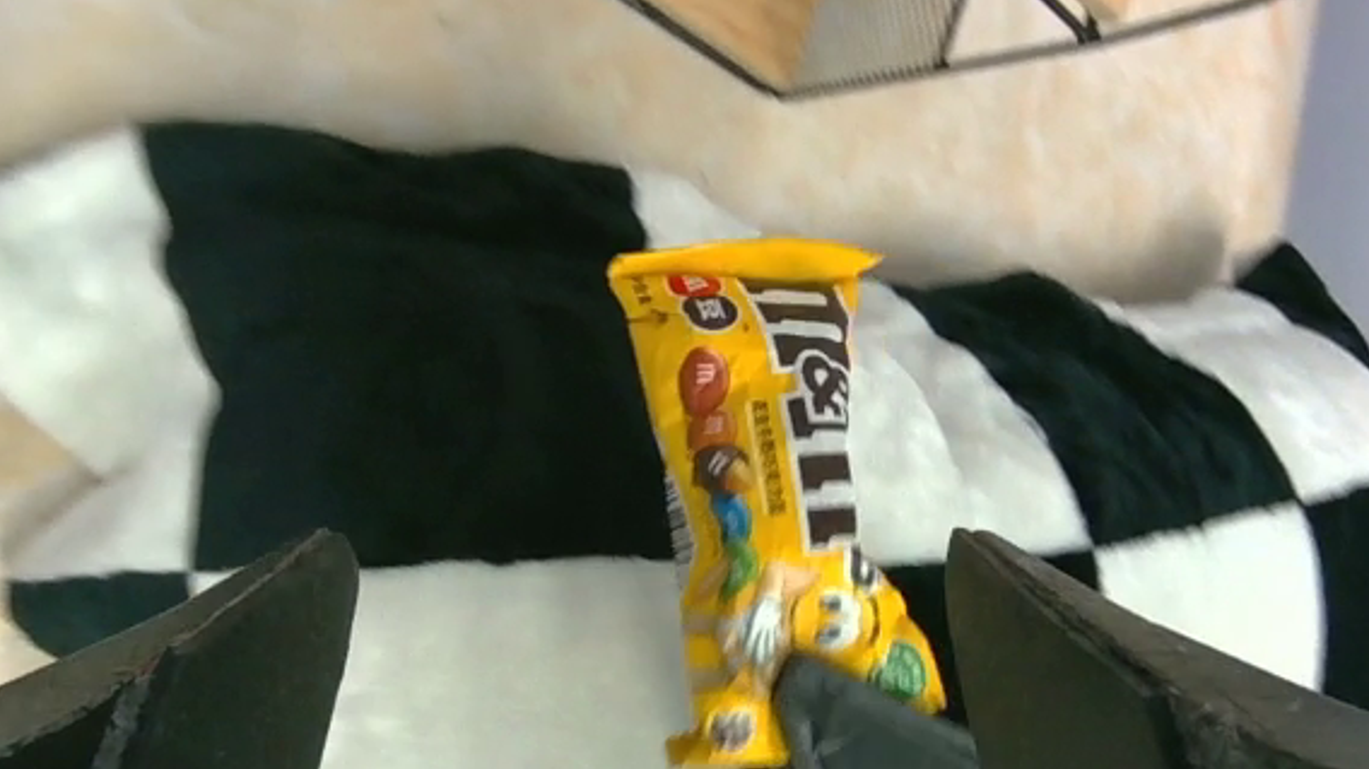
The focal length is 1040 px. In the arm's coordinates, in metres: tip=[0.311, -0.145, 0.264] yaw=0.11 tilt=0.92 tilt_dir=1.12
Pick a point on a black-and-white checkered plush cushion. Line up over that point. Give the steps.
Black-and-white checkered plush cushion: at (295, 317)
Spot straight below the gripper: (322, 429)
Error right in the picture ≈ -0.001 m
Error up in the picture ≈ 0.028 m
Picture right, in the arm's axes = (cos(yaw), sin(yaw)) = (cos(0.11), sin(0.11)) = (0.994, 0.110)
Picture up, in the arm's axes = (-sin(yaw), cos(yaw)) = (-0.110, 0.994)
Move = error right × picture right + error up × picture up = -0.001 × (0.994, 0.110) + 0.028 × (-0.110, 0.994) = (-0.004, 0.028) m
New position = tip + move = (0.311, -0.145) + (-0.004, 0.028) = (0.307, -0.117) m
Distance to move = √((-0.004)² + 0.028²) = 0.028 m
Lined up before the move (within 0.02 m)? 0.028 ≥ 0.02, so no
